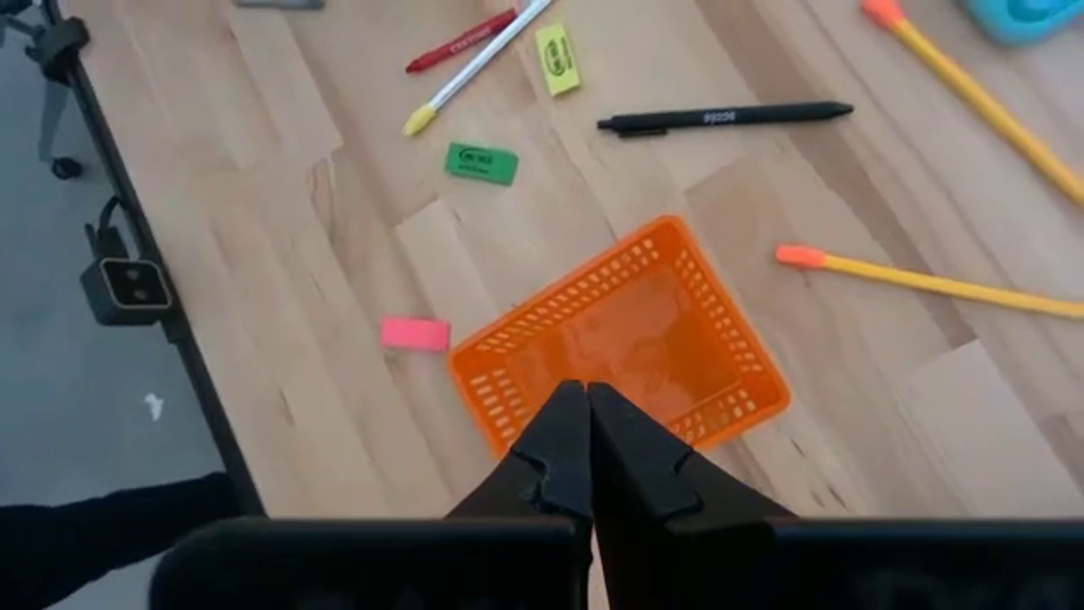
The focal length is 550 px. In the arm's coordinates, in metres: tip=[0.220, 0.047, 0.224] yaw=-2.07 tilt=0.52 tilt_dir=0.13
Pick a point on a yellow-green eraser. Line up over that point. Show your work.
Yellow-green eraser: at (554, 44)
Spot straight below the gripper: (676, 360)
Offset right in the image ≈ -0.075 m
Offset up in the image ≈ 0.204 m
Image right, in the arm's axes = (cos(yaw), sin(yaw)) = (cos(-2.07), sin(-2.07)) = (-0.479, -0.878)
Image up, in the arm's axes = (-sin(yaw), cos(yaw)) = (0.878, -0.479)
Move = offset right * image right + offset up * image up = -0.075 * (-0.479, -0.878) + 0.204 * (0.878, -0.479) = (0.215, -0.032) m
Goal = tip + move = (0.220, 0.047) + (0.215, -0.032) = (0.435, 0.015) m
Distance to move = sqrt(0.215^2 + (-0.032)^2) = 0.217 m
Lined up before moving (within 0.02 m)? 0.217 >= 0.02, so no
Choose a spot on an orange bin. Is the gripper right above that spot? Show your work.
Orange bin: at (637, 327)
Spot straight below the gripper: (676, 360)
Offset right in the image ≈ -0.024 m
Offset up in the image ≈ 0.020 m
Image right, in the arm's axes = (cos(yaw), sin(yaw)) = (cos(-2.07), sin(-2.07)) = (-0.479, -0.878)
Image up, in the arm's axes = (-sin(yaw), cos(yaw)) = (0.878, -0.479)
Move = offset right * image right + offset up * image up = -0.024 * (-0.479, -0.878) + 0.020 * (0.878, -0.479) = (0.029, 0.011) m
Goal = tip + move = (0.220, 0.047) + (0.029, 0.011) = (0.249, 0.058) m
Distance to move = sqrt(0.029^2 + 0.011^2) = 0.031 m
Lined up (within 0.02 m)? 0.031 >= 0.02, so no
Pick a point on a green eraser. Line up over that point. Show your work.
Green eraser: at (476, 161)
Spot straight below the gripper: (676, 360)
Offset right in the image ≈ -0.130 m
Offset up in the image ≈ 0.132 m
Image right, in the arm's axes = (cos(yaw), sin(yaw)) = (cos(-2.07), sin(-2.07)) = (-0.479, -0.878)
Image up, in the arm's axes = (-sin(yaw), cos(yaw)) = (0.878, -0.479)
Move = offset right * image right + offset up * image up = -0.130 * (-0.479, -0.878) + 0.132 * (0.878, -0.479) = (0.178, 0.051) m
Goal = tip + move = (0.220, 0.047) + (0.178, 0.051) = (0.398, 0.098) m
Distance to move = sqrt(0.178^2 + 0.051^2) = 0.185 m
Lined up before moving (within 0.02 m)? 0.185 >= 0.02, so no
